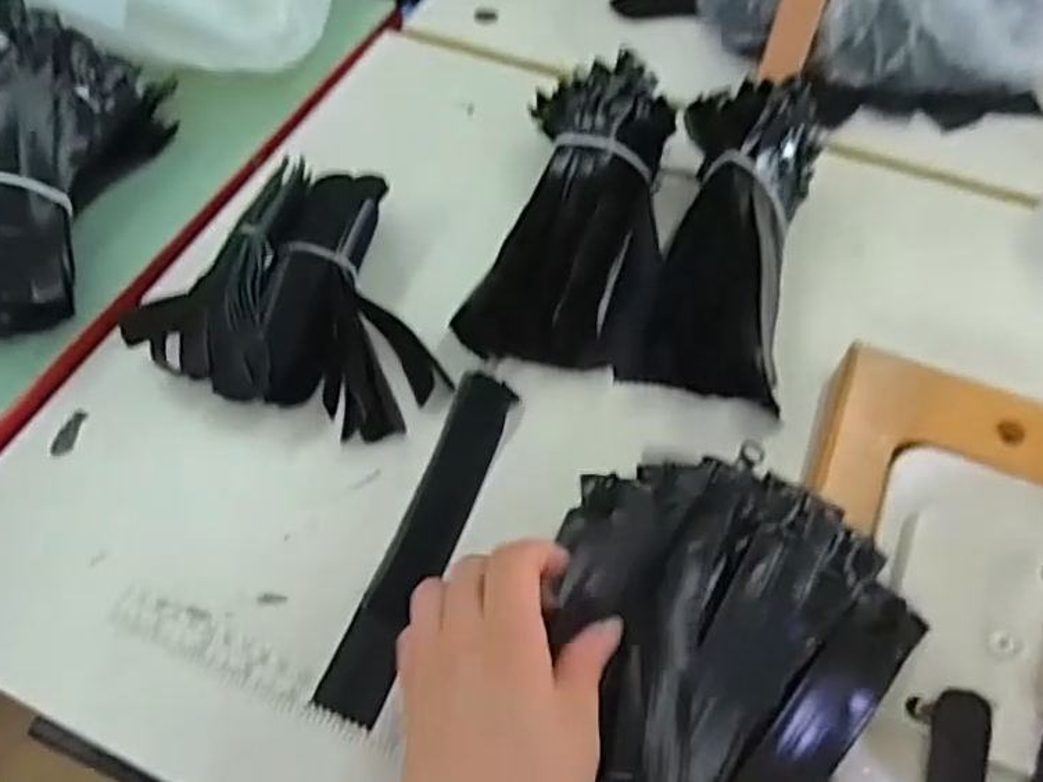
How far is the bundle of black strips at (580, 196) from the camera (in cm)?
52.0
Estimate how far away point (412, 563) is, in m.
0.430
